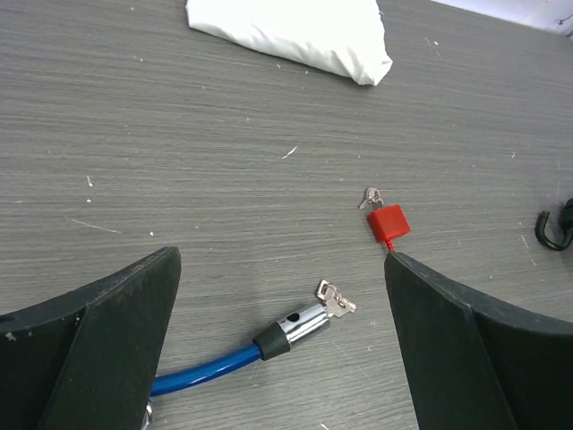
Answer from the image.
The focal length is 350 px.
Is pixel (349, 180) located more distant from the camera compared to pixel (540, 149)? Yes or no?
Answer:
no
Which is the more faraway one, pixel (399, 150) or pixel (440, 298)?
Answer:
Pixel (399, 150) is the more distant one.
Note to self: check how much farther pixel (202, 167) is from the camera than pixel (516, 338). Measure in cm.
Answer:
My estimate is 26 cm.
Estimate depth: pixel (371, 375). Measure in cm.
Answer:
Estimated at 30 cm.
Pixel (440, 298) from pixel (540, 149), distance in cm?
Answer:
About 56 cm, straight-line.
